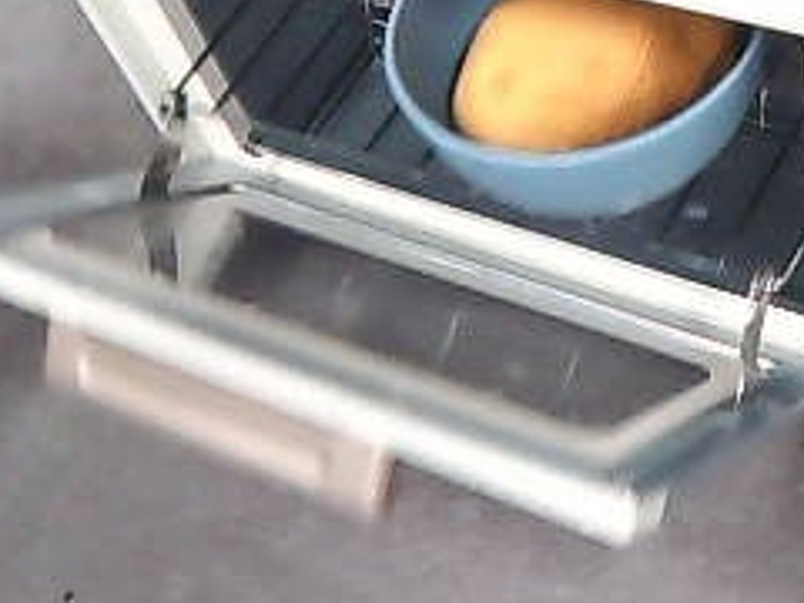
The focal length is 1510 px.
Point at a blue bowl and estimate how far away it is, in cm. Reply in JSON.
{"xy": [587, 182], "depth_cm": 45.6}
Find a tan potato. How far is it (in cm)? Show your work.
Position in the image: (574, 65)
Edge pixels: (469, 52), (695, 99)
Apparent span = sqrt((695 - 469)^2 + (99 - 52)^2) = 231 px
Physical span: about 7.2 cm
Depth = focal length * physical span / apparent span = 1510 * 7.2 / 231 = 47.1 cm
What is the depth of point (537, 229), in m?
0.532
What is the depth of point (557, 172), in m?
0.451
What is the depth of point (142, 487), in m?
0.596
